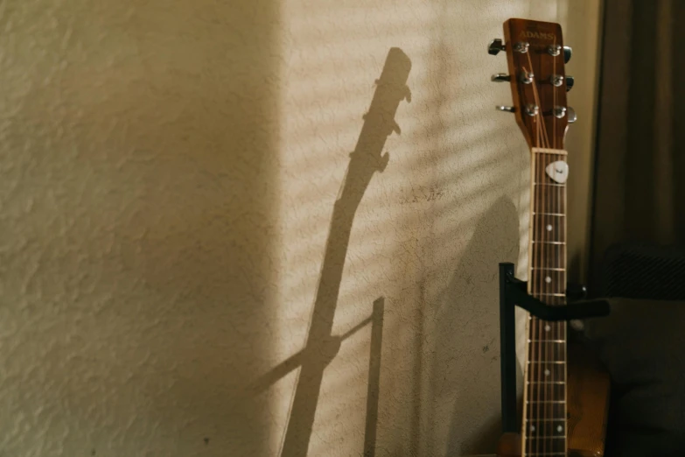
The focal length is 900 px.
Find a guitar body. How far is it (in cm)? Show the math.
Position in the image: (587, 403)
Edges: (583, 347), (588, 456)
Size in the image = sqrt((588 - 583)^2 + (456 - 347)^2) = 109 px
True size: about 14.6 cm
Depth = focal length * true size / size in the image = 900 * 14.6 / 109 = 120.6 cm
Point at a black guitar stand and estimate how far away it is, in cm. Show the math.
Position in the image: (538, 310)
Edges: (503, 431), (568, 285)
Size in the image = sqrt((568 - 503)^2 + (431 - 285)^2) = 160 px
True size: about 17.7 cm
Depth = focal length * true size / size in the image = 900 * 17.7 / 160 = 99.6 cm
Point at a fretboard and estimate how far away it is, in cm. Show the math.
Position in the image: (543, 332)
Edges: (543, 455), (548, 151)
Size in the image = sqrt((548 - 543)^2 + (455 - 151)^2) = 304 px
True size: about 33.9 cm
Depth = focal length * true size / size in the image = 900 * 33.9 / 304 = 100.4 cm
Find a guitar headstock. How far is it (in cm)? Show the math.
Position in the image: (536, 80)
Edges: (525, 19), (550, 148)
Size in the image = sqrt((550 - 525)^2 + (148 - 19)^2) = 131 px
True size: about 14.7 cm
Depth = focal length * true size / size in the image = 900 * 14.7 / 131 = 101.0 cm
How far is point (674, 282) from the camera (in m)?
1.302
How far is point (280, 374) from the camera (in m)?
0.988
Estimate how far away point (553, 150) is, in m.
1.010
